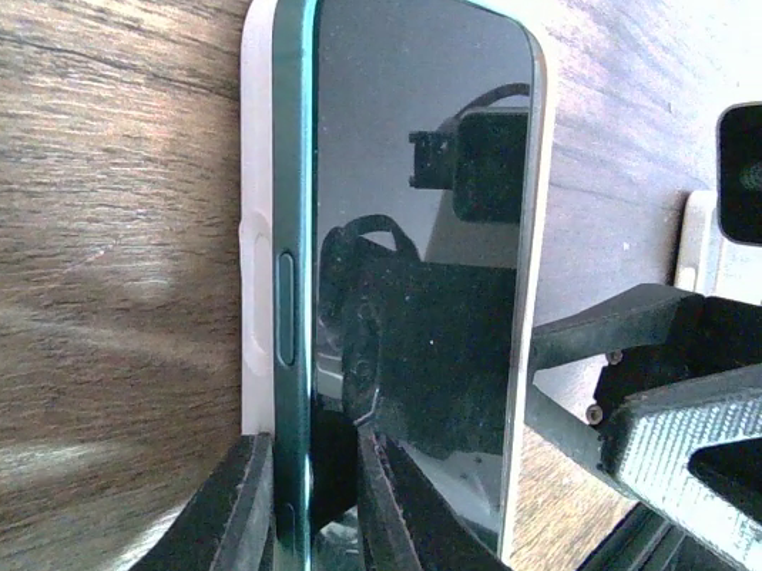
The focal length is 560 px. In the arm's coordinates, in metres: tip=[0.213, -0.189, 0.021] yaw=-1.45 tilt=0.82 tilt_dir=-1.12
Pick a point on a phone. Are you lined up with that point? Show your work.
Phone: pixel (396, 116)
Going straight down, the gripper lands at: (315, 467)
Gap right in the picture ≈ 0.014 m
Gap up in the picture ≈ 0.058 m
Picture right, in the arm's axes = (cos(yaw), sin(yaw)) = (cos(-1.45), sin(-1.45)) = (0.121, -0.993)
Picture up, in the arm's axes = (-sin(yaw), cos(yaw)) = (0.993, 0.121)
Move = gap right × picture right + gap up × picture up = 0.014 × (0.121, -0.993) + 0.058 × (0.993, 0.121) = (0.059, -0.007) m
New position = tip + move = (0.213, -0.189) + (0.059, -0.007) = (0.272, -0.196) m
Length of the move = √(0.059² + (-0.007)²) = 0.059 m
Lined up (within 0.02 m)? 0.059 ≥ 0.02, so no
